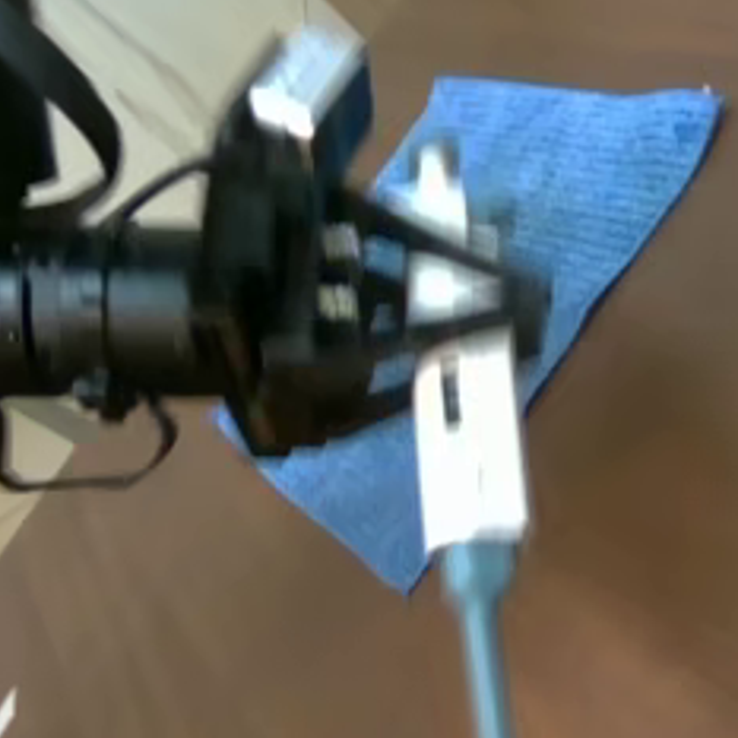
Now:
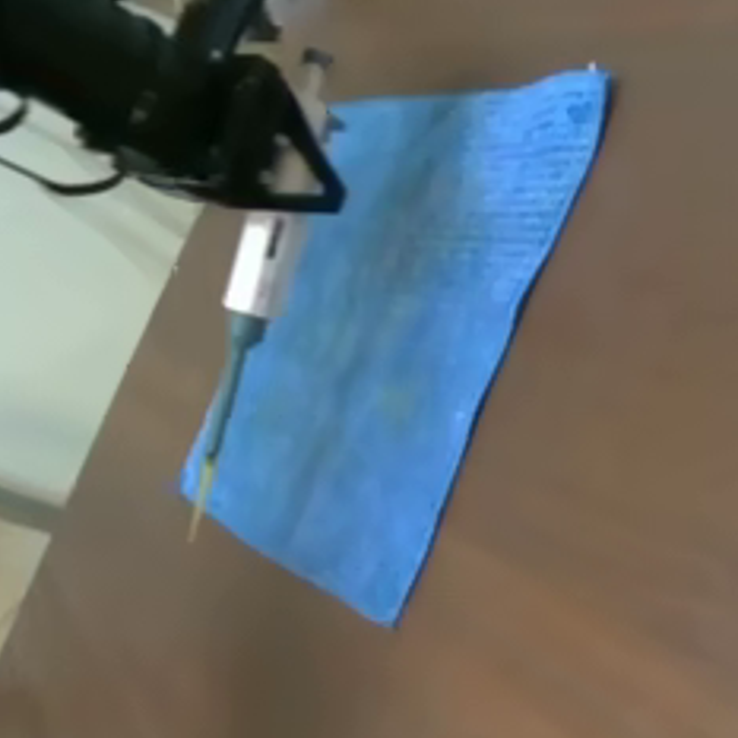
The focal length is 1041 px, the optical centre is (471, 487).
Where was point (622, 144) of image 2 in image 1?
[721, 168]
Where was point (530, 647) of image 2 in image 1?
[542, 640]
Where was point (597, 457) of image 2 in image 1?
[642, 469]
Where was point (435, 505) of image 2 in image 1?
hidden
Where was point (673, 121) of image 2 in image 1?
out of view
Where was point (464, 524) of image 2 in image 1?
hidden
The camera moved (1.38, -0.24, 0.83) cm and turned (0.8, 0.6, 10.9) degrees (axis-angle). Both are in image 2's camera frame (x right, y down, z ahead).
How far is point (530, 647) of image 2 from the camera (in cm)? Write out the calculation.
In image 1: (542, 640)
Lens distortion: small
With the camera's turn undone = (542, 640) rotated by (-0.8, -0.6, -10.9) degrees = (560, 639)
Parallax in x = 560 - 530 = 30 px
Pixels from centre = 560 - 471 = 89 px
Depth = (focal length × move right - pixels from centre × move ahead) / parallax = (1041 × 1.38 - 89 × 0.83) / 30 = (1436.58 - 73.87) / 30 = 1362.71 / 30 = 45.4 cm
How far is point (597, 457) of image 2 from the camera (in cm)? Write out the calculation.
In image 1: (642, 469)
Lens distortion: small
With the camera's turn undone = (642, 469) rotated by (-0.8, -0.6, -10.9) degrees = (626, 453)
Parallax in x = 626 - 597 = 29 px
Pixels from centre = 626 - 471 = 155 px
Depth = (focal length × move right - pixels from centre × move ahead) / parallax = (1041 × 1.38 - 155 × 0.83) / 29 = (1436.58 - 128.65) / 29 = 1307.93 / 29 = 45.1 cm
